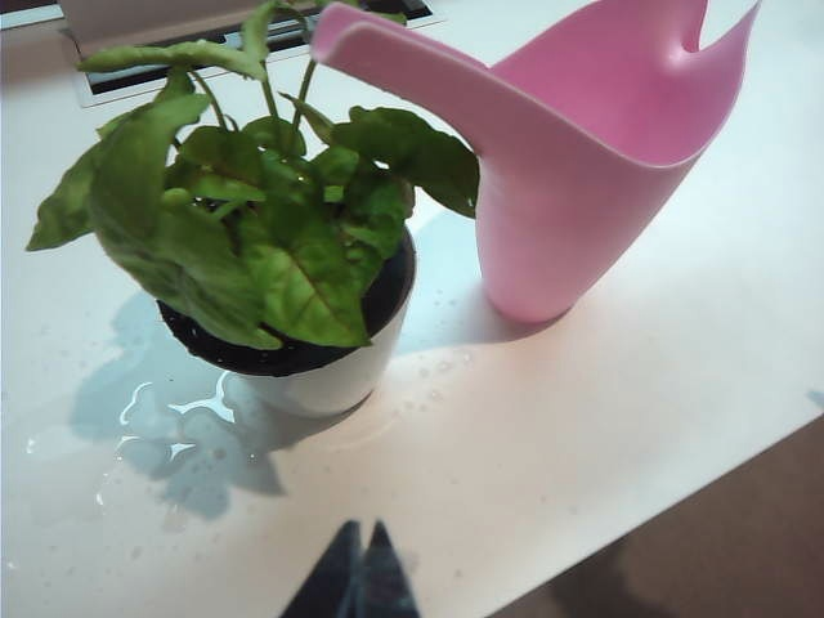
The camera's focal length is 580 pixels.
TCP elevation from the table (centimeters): 29.0
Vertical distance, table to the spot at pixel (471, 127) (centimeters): 23.3
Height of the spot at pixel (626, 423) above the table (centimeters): 0.0
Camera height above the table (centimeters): 39.1
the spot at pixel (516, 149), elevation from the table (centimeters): 21.6
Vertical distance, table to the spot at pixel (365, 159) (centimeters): 21.1
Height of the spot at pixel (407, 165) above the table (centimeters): 21.0
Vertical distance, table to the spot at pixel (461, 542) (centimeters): 0.0
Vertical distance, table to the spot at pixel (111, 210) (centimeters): 25.3
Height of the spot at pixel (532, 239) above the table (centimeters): 13.1
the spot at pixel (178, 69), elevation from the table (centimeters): 24.4
